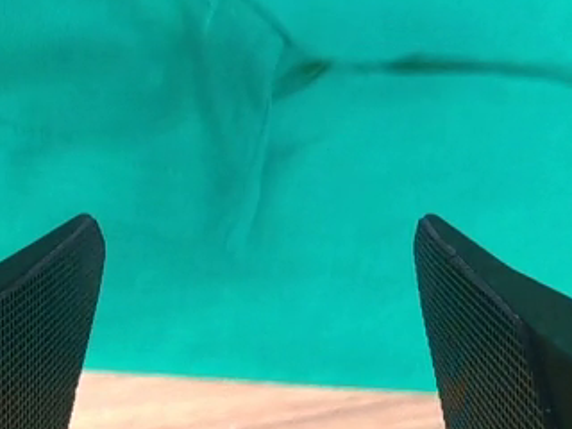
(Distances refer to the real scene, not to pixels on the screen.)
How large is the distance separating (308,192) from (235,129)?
0.033m

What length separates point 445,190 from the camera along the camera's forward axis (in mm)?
237

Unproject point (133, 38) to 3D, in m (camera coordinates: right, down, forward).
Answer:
(-0.046, -0.053, 0.205)

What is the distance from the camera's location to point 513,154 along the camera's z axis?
234 mm

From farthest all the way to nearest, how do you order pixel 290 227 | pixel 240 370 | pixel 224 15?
1. pixel 240 370
2. pixel 290 227
3. pixel 224 15

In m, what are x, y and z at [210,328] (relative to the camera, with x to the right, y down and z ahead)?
(-0.027, 0.040, 0.253)

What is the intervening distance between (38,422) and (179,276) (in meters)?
0.127

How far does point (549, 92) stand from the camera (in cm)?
22.5

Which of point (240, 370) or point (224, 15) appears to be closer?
point (224, 15)

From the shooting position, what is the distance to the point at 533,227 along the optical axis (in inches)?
9.76

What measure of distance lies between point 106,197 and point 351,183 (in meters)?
0.080

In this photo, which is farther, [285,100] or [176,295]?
[176,295]

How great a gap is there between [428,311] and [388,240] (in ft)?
0.336

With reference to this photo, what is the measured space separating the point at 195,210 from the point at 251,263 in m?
0.028

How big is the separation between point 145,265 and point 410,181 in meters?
0.093

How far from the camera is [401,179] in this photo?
0.234 metres

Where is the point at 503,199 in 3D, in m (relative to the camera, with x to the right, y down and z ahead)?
(0.075, -0.005, 0.241)

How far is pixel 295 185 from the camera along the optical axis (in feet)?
0.762

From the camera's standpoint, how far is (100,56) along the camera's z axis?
20.7cm

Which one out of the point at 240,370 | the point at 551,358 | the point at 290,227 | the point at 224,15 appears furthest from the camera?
the point at 240,370

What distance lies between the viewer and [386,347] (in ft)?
0.869

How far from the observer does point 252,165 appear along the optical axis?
228mm

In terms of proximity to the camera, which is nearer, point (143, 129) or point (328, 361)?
point (143, 129)
